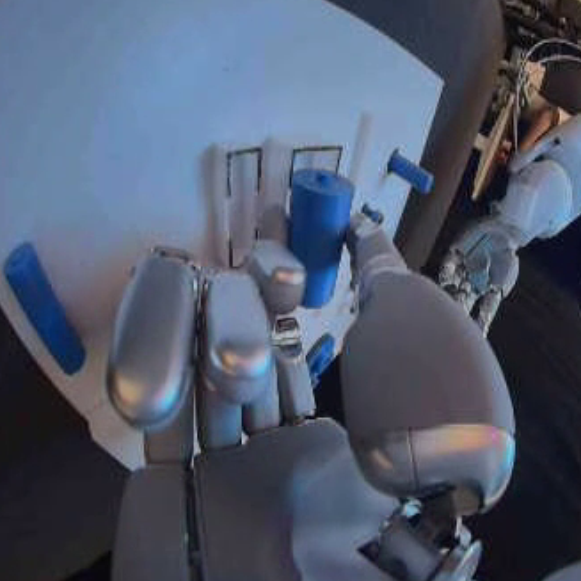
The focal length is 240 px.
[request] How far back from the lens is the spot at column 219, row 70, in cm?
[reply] 8.6 cm
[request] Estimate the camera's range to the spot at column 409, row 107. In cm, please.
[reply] 18.6 cm
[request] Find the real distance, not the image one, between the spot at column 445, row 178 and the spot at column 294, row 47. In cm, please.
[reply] 43.2 cm
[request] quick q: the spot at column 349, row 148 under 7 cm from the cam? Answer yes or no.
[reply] no
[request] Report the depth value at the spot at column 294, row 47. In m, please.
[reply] 0.099 m
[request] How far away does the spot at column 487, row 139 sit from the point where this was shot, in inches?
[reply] 39.9 in
